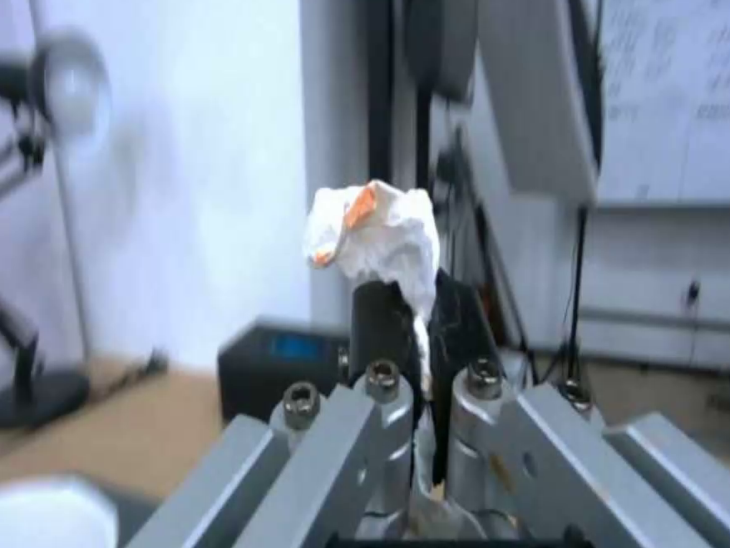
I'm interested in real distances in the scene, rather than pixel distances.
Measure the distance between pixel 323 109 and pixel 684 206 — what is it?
7.841ft

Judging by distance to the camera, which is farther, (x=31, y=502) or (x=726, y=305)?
(x=726, y=305)

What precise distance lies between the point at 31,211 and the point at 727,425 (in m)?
3.014

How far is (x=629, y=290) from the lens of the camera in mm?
2550

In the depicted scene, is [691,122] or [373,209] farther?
[691,122]

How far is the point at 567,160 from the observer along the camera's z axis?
1.477 meters

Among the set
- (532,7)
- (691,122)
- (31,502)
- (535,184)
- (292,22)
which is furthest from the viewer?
(691,122)

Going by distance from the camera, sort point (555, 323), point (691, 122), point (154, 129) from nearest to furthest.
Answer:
point (154, 129) → point (691, 122) → point (555, 323)

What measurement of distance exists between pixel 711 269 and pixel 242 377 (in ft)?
9.481

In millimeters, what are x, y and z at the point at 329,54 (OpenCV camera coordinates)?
(-63, -294, 727)

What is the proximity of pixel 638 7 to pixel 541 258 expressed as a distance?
116.6 centimetres

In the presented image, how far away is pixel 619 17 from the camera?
213.1 centimetres

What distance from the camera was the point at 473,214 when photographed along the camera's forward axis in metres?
2.625

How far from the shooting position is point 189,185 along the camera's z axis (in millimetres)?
740

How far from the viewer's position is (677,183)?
2197 mm

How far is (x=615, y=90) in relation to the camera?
221.1 centimetres

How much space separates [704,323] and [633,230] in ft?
1.972

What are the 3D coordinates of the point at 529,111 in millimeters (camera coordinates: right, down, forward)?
(636, -471, 1564)

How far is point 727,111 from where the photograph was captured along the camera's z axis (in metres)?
2.091

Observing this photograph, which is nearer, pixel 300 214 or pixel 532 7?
pixel 300 214

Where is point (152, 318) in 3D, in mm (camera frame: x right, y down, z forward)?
(-427, 67, 819)

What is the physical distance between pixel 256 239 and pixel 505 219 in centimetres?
230.3

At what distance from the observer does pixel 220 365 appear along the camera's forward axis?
621 millimetres
